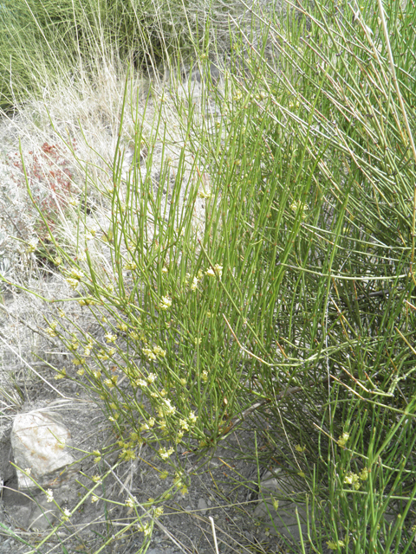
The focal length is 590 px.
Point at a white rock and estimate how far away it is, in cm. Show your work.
Location: (41, 449)
Edge pixels: (34, 411), (48, 486)
Apparent size = √((48 − 34)² + (486 − 411)²) = 76 px
True size ≈ 12.0 cm
Depth = focal length × true size ÷ apparent size = 590 × 12.0 ÷ 76 = 93.2 cm
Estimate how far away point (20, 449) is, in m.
0.92
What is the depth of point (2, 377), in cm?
104.5
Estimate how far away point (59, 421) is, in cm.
95.4
